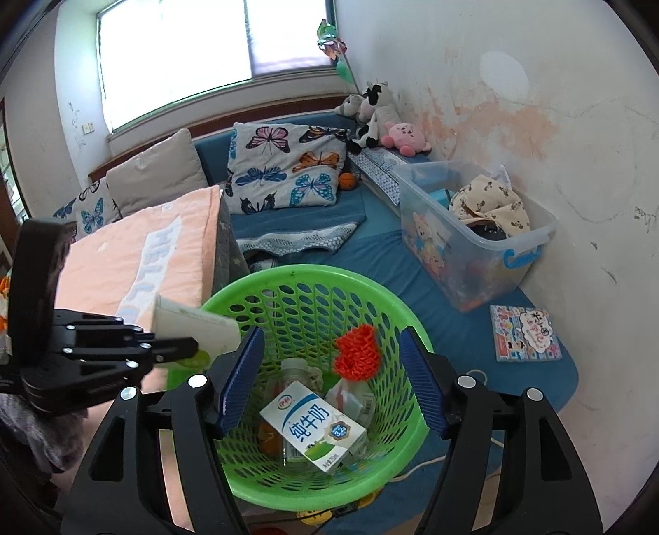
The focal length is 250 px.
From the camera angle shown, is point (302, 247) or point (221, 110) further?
point (221, 110)

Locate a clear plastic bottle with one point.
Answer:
(295,370)

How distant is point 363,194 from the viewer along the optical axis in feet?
3.749

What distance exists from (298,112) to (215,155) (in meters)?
0.605

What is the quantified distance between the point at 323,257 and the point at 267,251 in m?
0.189

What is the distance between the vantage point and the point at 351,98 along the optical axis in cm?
113.2

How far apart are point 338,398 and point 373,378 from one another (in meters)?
0.074

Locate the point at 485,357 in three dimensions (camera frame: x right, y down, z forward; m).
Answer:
(0.356, 0.214, 0.481)

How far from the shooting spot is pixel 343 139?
3.839 ft

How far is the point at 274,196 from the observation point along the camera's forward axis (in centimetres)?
109.4

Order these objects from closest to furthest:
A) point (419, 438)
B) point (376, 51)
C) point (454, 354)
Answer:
point (419, 438) → point (454, 354) → point (376, 51)

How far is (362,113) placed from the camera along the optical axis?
1.101m

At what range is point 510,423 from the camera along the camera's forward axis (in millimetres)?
59

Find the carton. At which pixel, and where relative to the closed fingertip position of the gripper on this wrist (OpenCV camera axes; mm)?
(312, 426), offset (-21, 134, 101)

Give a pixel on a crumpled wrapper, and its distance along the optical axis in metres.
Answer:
(350, 397), 0.294 metres

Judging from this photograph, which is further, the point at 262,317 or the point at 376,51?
the point at 376,51

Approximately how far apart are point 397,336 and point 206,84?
2.211 metres

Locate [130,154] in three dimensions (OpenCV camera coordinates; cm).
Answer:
(-142.4, -78.9, 124.4)

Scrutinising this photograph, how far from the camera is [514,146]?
0.528m

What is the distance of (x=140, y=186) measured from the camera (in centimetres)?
100.5
